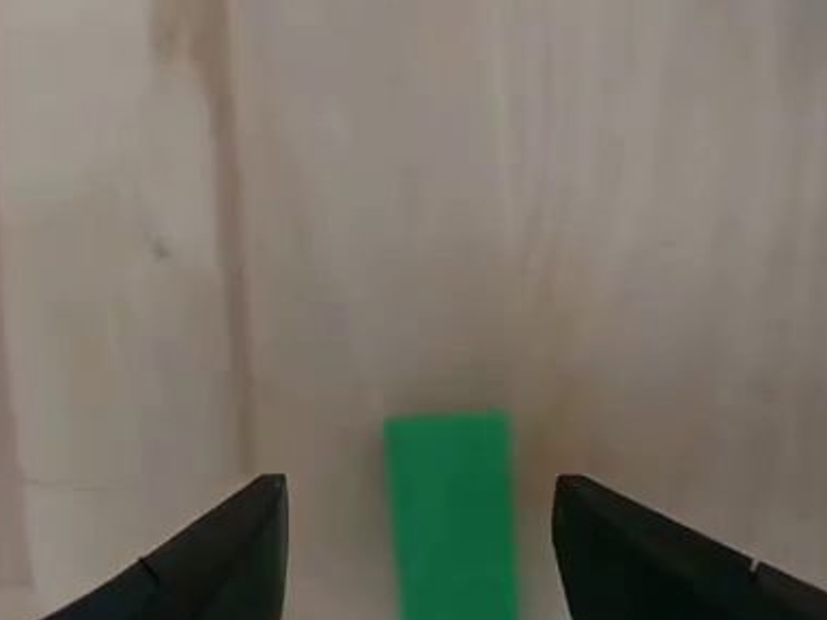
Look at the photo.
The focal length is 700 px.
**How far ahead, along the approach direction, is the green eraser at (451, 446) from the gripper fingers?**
8 mm in the pointing direction.

